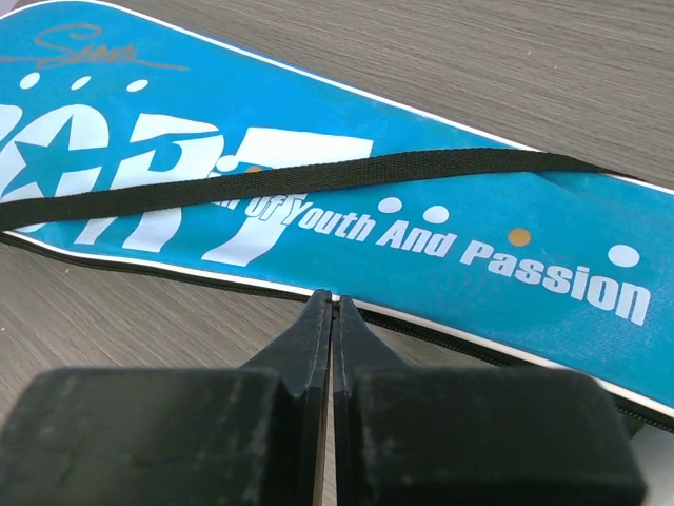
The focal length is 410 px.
### How far does the camera sit from the surface at (587, 291) in cm? Round it.
approx. 18 centimetres

### In this picture, how far from the camera is the surface at (104, 323) in cm? Round it.
approx. 31 centimetres

### In three-dimensional space, how far apart are the surface at (544, 182) and the surface at (587, 291) in cm? Round it.
approx. 6 centimetres

### Depth-wise, the surface at (414, 114) or the surface at (546, 201): which comes first?
the surface at (546, 201)

